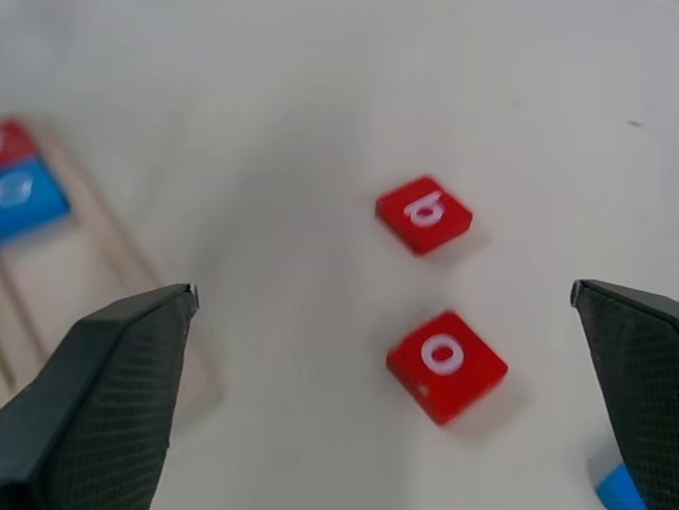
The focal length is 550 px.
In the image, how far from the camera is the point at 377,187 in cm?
24.9

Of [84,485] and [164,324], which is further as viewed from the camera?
[164,324]

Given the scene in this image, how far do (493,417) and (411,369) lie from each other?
0.106 ft

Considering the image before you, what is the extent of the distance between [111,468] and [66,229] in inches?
7.02

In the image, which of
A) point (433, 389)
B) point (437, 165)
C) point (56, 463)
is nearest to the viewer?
point (56, 463)

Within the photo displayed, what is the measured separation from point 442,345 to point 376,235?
6.2cm

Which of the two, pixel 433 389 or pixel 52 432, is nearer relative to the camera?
pixel 52 432

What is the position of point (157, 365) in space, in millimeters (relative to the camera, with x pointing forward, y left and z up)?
(85, 28, -17)

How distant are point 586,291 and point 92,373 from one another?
81mm

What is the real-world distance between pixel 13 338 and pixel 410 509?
0.14 meters

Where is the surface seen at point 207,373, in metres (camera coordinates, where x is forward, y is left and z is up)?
(0.186, 0.044, -0.040)

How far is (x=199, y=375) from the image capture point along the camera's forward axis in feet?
0.61

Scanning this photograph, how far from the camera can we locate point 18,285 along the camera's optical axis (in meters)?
0.20

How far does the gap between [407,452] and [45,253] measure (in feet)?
0.51

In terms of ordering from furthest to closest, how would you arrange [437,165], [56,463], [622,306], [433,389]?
[437,165] > [433,389] > [622,306] > [56,463]

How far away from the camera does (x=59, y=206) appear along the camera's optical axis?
218 mm

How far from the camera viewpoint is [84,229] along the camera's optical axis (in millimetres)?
223

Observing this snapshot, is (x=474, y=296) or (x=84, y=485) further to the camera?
(x=474, y=296)

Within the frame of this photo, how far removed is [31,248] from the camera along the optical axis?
21.7 cm

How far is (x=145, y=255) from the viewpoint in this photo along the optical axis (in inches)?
8.58

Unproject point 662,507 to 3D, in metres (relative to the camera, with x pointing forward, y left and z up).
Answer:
(0.073, -0.044, -0.035)

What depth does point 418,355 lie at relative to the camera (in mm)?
184

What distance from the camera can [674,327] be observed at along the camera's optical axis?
0.232ft
